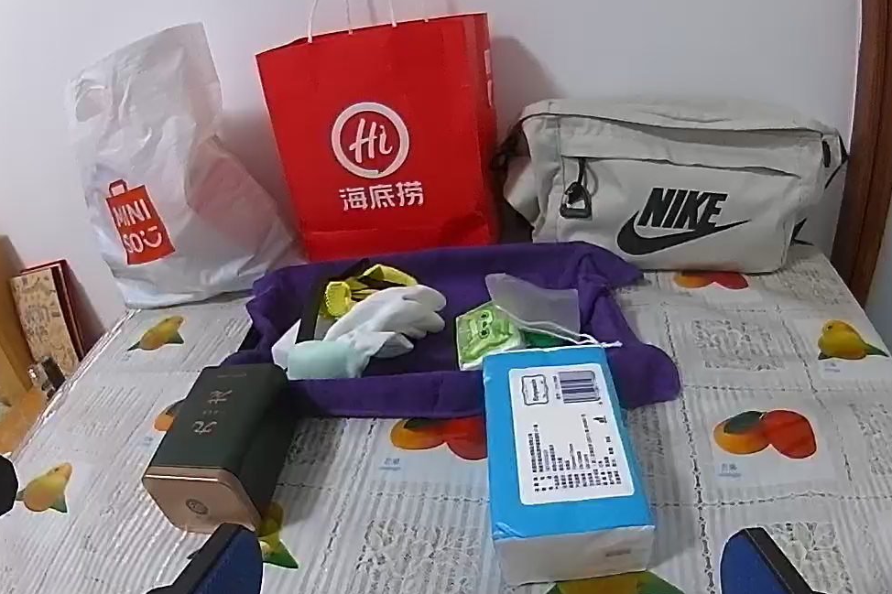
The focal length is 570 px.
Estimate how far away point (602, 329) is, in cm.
46.5
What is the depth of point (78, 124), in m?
0.459
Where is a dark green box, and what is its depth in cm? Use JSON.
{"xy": [216, 449], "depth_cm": 34.2}
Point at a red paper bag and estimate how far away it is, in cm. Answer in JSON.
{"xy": [381, 134], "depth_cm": 53.6}
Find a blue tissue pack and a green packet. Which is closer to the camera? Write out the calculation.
Blue tissue pack: pixel (564, 454), depth ≈ 32.5 cm
Green packet: pixel (486, 333), depth ≈ 45.8 cm
Depths: 32.5 < 45.8
Answer: blue tissue pack
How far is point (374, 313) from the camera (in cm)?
45.2
